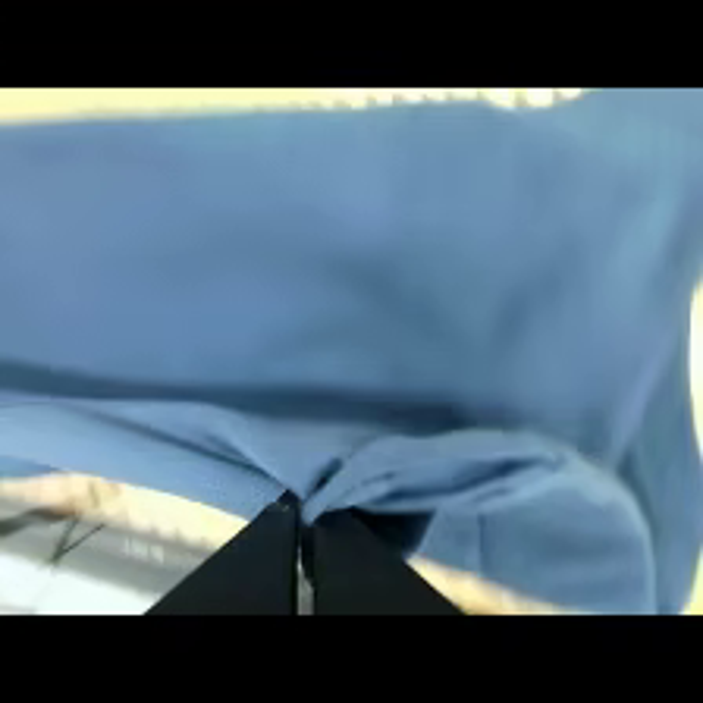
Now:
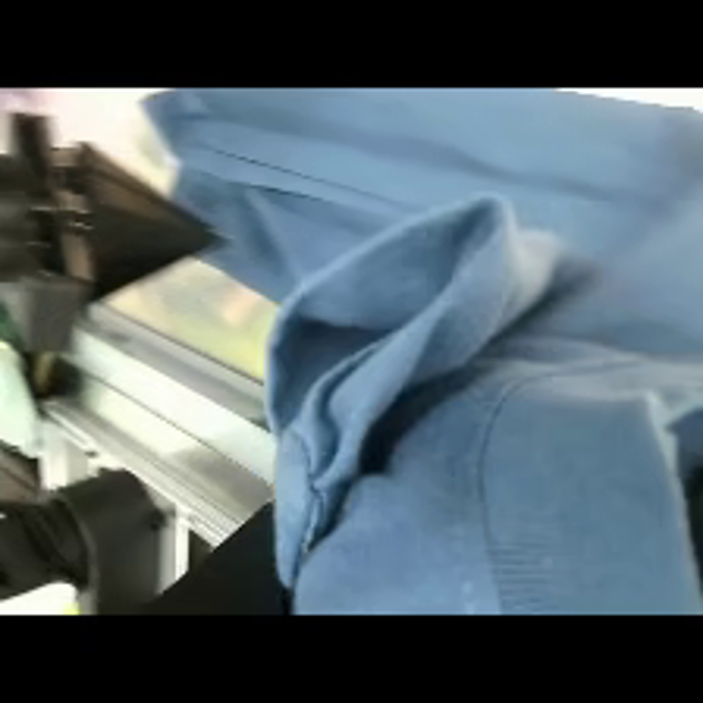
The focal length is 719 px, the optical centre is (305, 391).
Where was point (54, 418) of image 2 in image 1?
out of view
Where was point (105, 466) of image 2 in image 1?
out of view
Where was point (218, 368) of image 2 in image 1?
out of view
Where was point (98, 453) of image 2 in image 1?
out of view
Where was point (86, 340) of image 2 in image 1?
out of view
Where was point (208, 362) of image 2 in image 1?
out of view
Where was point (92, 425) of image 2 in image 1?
out of view
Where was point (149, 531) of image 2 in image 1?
out of view
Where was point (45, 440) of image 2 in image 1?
out of view
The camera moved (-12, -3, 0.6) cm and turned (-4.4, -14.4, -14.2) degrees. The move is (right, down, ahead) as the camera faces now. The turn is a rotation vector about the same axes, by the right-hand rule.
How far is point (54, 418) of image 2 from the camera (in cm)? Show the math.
Match in image 1: out of view, so can't triangulate
Depth by eye ~ 74.9 cm
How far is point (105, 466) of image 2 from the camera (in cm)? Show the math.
Match in image 1: out of view, so can't triangulate
Depth by eye ~ 68.9 cm
